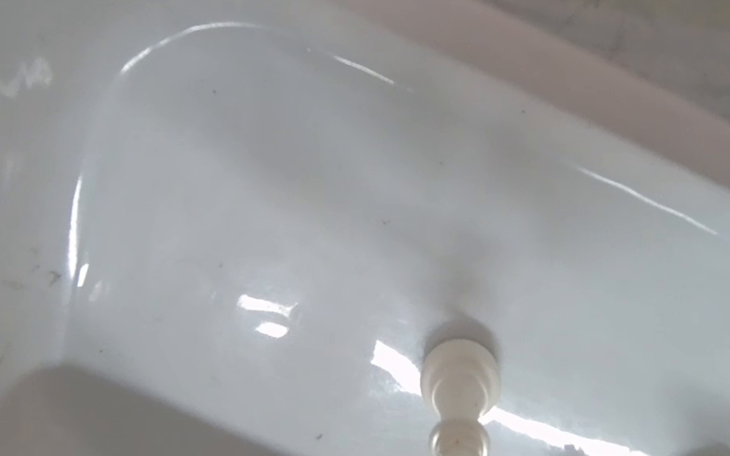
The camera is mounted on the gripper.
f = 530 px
| sensor-to-surface at (610,326) distance | 12.5 cm. |
| depth offset the surface at (297,404) relative to the surface at (334,129) | 2.7 cm. |
| camera-to-surface at (180,278) distance | 14.1 cm. |
| more distant: the surface at (99,242) or the surface at (723,97) | The surface at (99,242). |
| Euclidean distance the surface at (425,331) to the surface at (180,278) | 6.2 cm. |
| viewer distance to the surface at (425,331) | 13.4 cm. |
